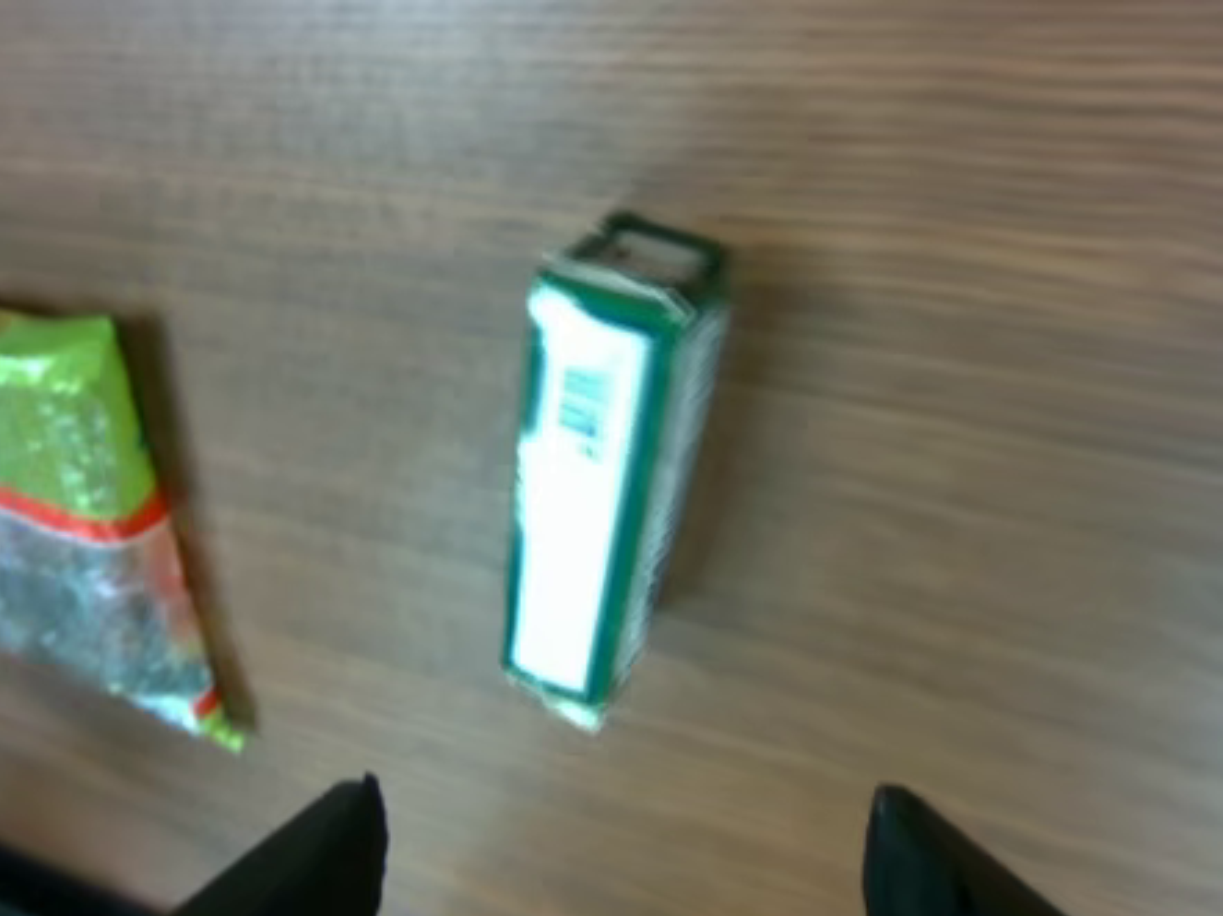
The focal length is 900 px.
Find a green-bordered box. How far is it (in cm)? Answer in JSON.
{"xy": [626, 303], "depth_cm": 14.0}
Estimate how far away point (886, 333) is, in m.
0.158
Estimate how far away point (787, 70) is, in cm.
14.2
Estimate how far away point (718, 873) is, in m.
0.257
